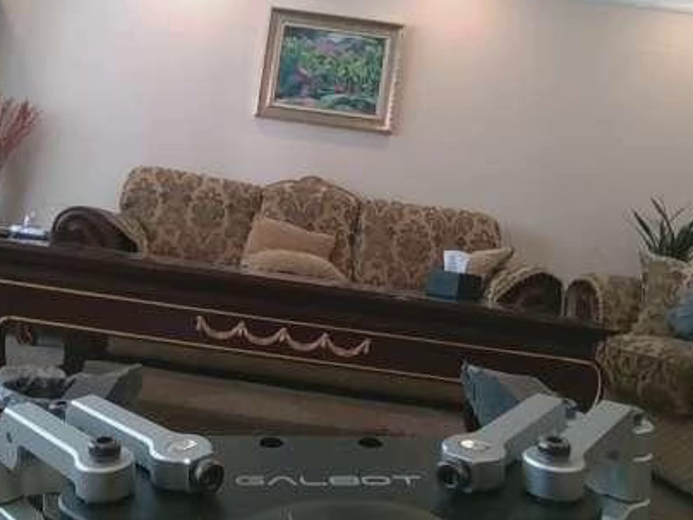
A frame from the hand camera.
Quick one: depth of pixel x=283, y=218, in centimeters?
358.9 cm.
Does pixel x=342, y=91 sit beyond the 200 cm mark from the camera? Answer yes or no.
yes
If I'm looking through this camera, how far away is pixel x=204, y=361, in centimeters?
The depth is 279.7 cm.
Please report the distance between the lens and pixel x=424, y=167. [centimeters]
Around 396.1 cm.
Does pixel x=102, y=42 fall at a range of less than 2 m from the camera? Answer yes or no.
no
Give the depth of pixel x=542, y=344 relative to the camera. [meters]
Estimated at 1.819 m.
